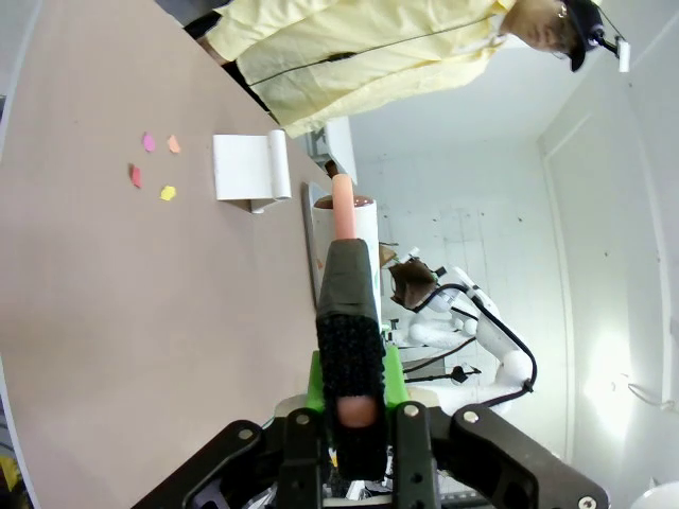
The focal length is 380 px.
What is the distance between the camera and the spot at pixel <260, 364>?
Roughly 603 mm
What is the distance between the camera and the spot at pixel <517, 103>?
Roughly 2903 mm
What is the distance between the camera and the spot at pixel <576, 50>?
Roughly 718 mm
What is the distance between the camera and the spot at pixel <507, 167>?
Roughly 3684 mm
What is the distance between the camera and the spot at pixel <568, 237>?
Roughly 3311 mm
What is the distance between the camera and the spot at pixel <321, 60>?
Roughly 828 mm
